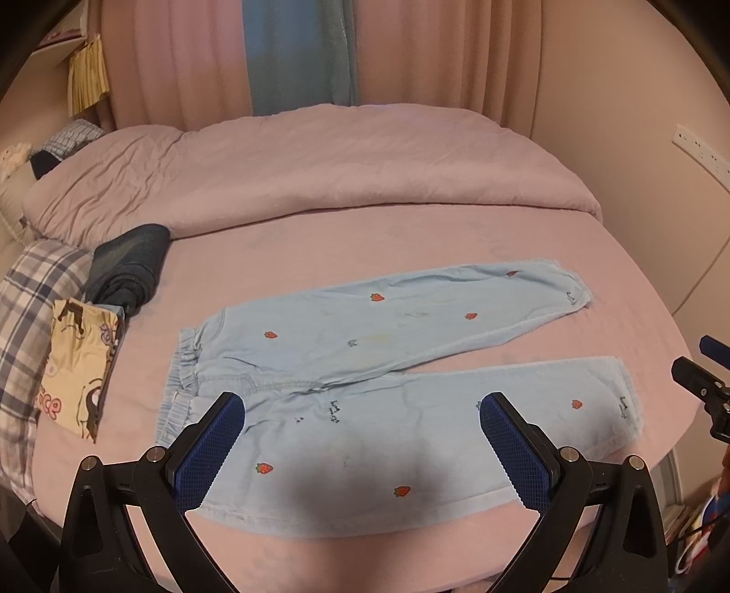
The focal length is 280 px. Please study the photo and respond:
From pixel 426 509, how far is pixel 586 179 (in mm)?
1389

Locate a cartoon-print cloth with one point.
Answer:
(78, 356)

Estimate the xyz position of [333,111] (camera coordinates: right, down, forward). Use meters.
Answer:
(-0.099, -0.742, 0.871)

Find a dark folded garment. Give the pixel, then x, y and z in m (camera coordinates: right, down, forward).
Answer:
(128,269), at (-0.437, -0.075, 0.398)

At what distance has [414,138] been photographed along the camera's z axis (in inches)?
27.67

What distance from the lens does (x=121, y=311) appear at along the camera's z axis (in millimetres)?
391

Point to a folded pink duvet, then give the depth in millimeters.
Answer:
(310, 168), 567 millimeters

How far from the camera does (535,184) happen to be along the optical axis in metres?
0.56

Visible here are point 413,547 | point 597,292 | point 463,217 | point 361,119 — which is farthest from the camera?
point 361,119

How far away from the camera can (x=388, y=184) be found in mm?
555

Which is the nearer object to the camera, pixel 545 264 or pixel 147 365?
pixel 147 365

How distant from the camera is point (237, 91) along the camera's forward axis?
899 mm

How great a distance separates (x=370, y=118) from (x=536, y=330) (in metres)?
0.87

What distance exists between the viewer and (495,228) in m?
0.54

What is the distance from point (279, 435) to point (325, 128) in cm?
88.6

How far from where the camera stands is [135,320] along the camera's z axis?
1.378 ft

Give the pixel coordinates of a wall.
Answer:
(638, 137)

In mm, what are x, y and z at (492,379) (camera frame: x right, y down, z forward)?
(167, 88, 319)

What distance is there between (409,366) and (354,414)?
0.294 ft

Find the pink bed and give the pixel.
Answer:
(365, 246)

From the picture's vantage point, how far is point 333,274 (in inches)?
18.44

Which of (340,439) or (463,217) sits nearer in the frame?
(340,439)

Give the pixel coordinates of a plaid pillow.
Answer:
(27, 319)
